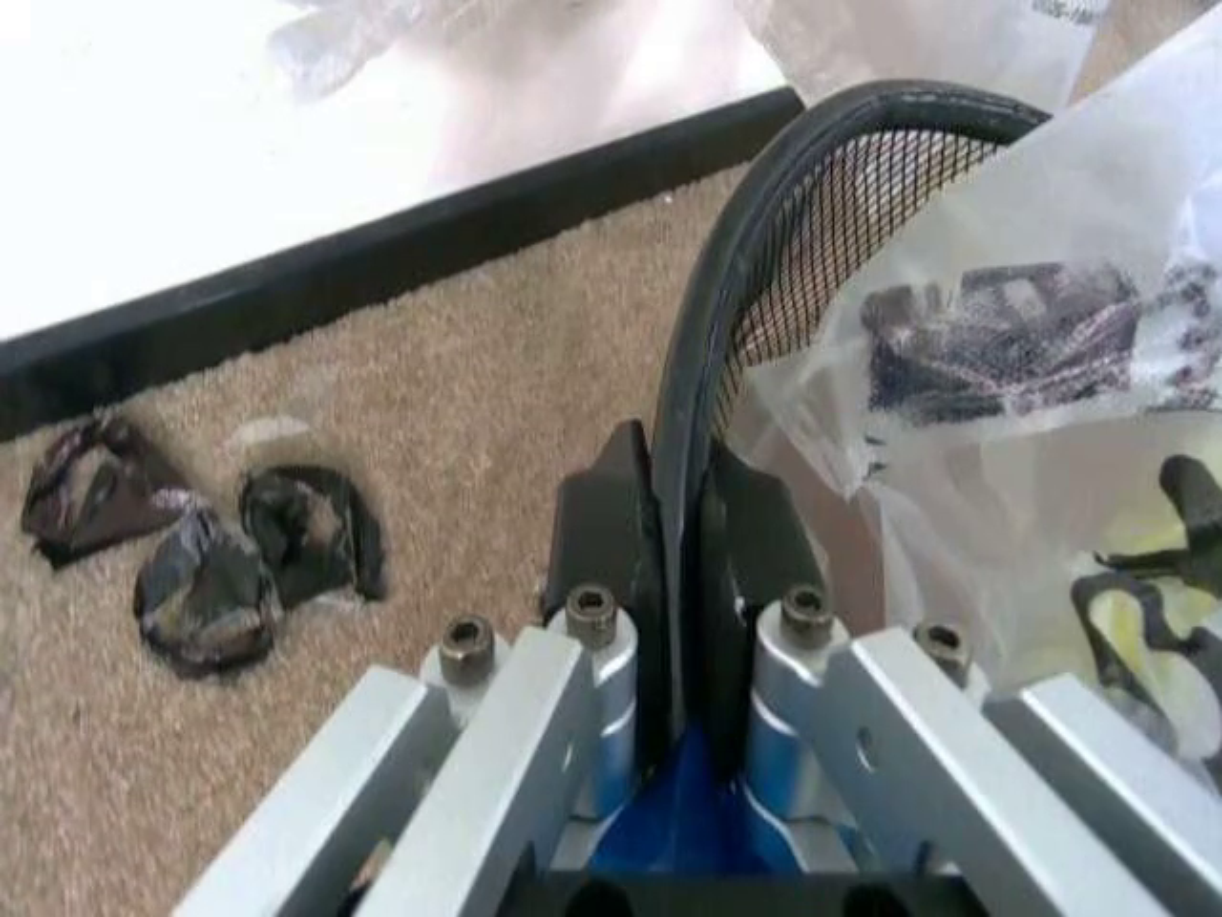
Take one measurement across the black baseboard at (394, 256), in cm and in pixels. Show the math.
Actual size ≈ 4.2 cm
Opposite edges: (382, 221), (406, 289)
Size in the image = √((406 - 382)² + (289 - 221)²) = 72 px
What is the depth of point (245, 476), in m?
0.33
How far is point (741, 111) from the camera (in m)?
0.45
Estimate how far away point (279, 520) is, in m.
0.33
